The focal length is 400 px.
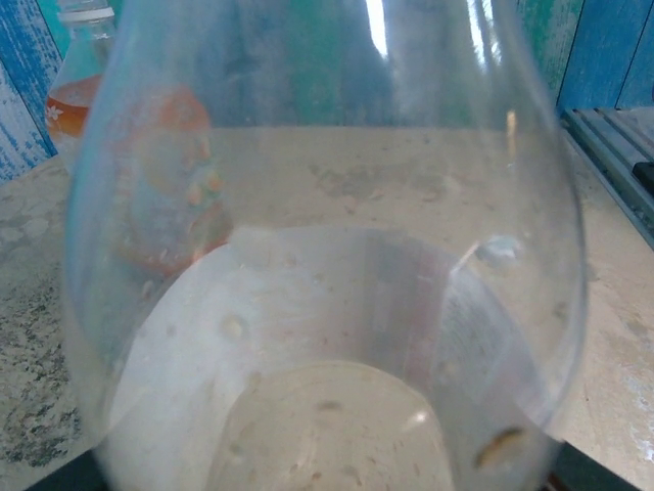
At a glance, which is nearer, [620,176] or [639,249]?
[639,249]

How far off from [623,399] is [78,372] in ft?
1.07

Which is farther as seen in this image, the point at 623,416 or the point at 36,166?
the point at 36,166

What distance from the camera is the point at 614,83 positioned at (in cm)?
56.6

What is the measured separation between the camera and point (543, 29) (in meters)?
0.54

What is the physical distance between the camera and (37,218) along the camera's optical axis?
428 millimetres

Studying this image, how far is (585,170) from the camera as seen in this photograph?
17.23 inches

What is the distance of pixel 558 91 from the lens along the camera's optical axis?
0.58m

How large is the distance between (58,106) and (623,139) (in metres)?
0.60

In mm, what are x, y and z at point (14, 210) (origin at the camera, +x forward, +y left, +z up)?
(446, 355, 40)

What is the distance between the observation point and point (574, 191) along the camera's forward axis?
1.311 ft

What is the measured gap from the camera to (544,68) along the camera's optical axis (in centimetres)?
56.8

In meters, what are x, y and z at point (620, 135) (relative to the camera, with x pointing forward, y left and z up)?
(0.507, -0.375, 0.142)

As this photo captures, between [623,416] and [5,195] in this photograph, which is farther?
[5,195]

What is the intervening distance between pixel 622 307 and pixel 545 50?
0.43 metres

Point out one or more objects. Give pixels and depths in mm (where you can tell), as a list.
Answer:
- orange-label bottle (87,92): 249 mm
- clear bottle wall (327,255)

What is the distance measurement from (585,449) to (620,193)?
0.30 meters

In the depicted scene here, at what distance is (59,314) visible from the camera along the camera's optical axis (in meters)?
0.30
